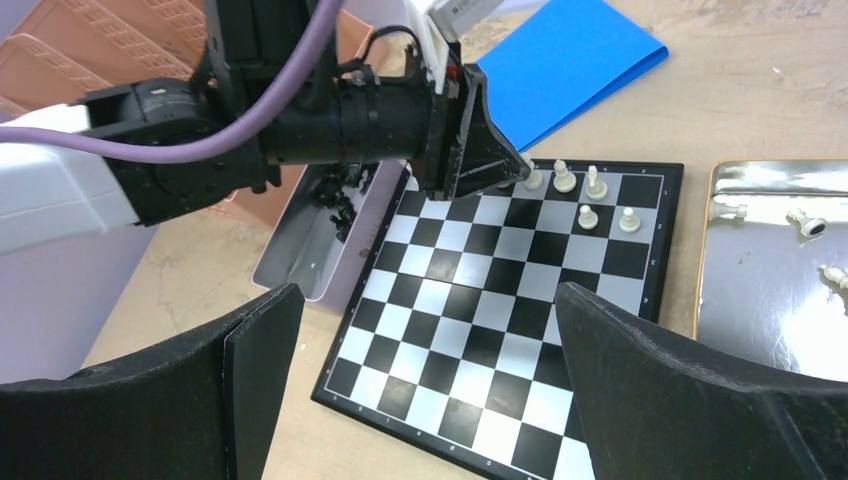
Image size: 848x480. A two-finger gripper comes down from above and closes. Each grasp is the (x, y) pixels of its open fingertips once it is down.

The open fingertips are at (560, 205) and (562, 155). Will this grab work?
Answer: Yes

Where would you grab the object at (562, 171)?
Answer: [[560, 195], [568, 162]]

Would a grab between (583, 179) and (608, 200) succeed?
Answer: Yes

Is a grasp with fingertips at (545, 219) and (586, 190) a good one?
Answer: No

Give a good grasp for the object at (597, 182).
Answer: [[584, 178], [609, 199]]

